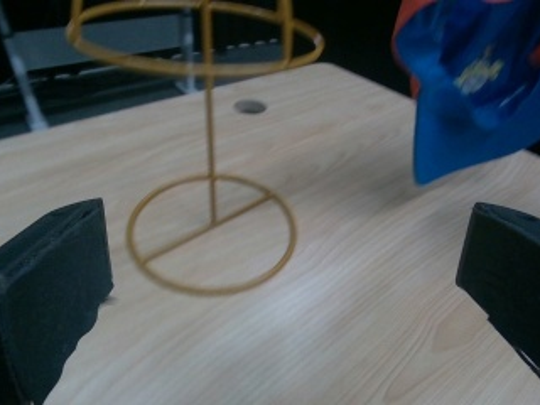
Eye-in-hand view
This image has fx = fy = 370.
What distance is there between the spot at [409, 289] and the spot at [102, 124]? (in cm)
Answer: They're about 42.3 cm apart.
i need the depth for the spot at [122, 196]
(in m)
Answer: 0.376 m.
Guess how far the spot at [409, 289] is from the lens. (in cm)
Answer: The camera is 31.6 cm from the spot at [409, 289].
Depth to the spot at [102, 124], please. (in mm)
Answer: Roughly 483 mm.
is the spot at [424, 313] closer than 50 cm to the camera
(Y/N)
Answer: Y
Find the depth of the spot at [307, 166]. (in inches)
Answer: The spot at [307, 166] sits about 17.6 in away.
